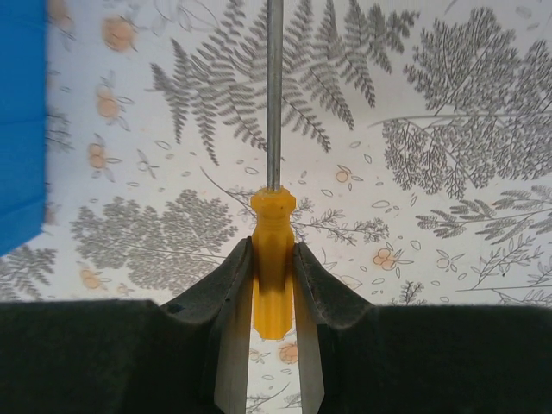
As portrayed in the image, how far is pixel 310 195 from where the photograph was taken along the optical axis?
0.731 feet

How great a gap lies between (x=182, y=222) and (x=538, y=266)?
24.5 centimetres

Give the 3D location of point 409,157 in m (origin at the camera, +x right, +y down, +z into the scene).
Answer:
(0.082, -0.030, 0.211)

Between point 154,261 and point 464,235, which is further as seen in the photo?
point 154,261

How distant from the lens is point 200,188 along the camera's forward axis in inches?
8.92

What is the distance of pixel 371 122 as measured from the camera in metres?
0.206

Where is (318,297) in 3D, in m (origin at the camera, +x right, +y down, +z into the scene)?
(0.010, 0.023, 0.084)

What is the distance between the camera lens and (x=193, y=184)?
226mm

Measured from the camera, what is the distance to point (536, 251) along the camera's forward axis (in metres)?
0.224

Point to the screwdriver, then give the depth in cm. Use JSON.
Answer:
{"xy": [273, 250], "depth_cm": 13.3}

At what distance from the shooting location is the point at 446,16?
0.185 meters

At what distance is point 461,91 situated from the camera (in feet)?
0.645

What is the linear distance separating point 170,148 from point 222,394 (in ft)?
0.580

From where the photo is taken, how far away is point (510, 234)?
0.222m

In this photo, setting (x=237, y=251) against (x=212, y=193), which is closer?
(x=237, y=251)

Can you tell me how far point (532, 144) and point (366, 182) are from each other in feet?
0.330

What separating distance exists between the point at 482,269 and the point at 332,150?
13.4 centimetres

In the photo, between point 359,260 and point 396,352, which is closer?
point 396,352
